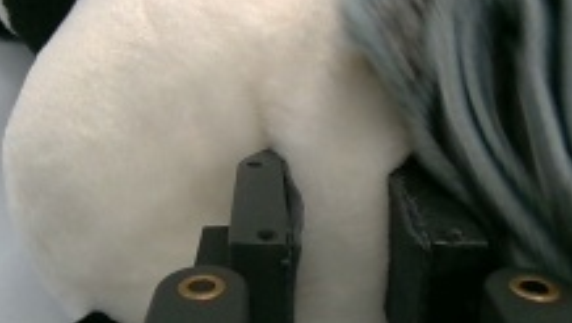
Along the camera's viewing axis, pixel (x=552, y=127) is 9.8 centimetres out.
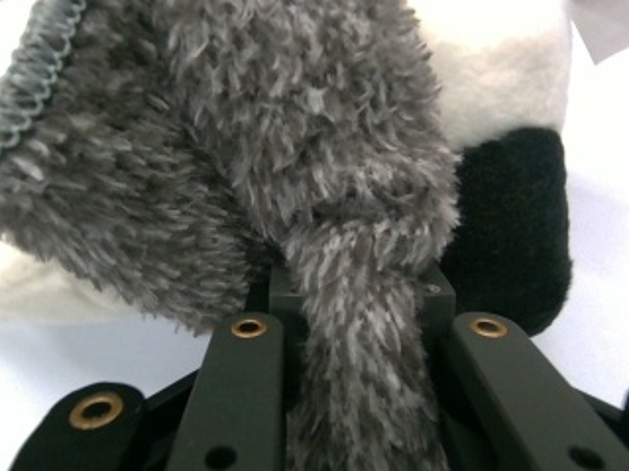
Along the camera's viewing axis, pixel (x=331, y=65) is 7.3 centimetres out.
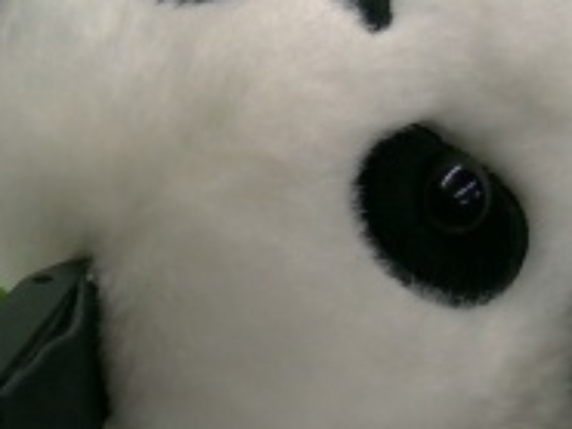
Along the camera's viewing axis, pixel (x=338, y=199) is 9.4 centimetres out.
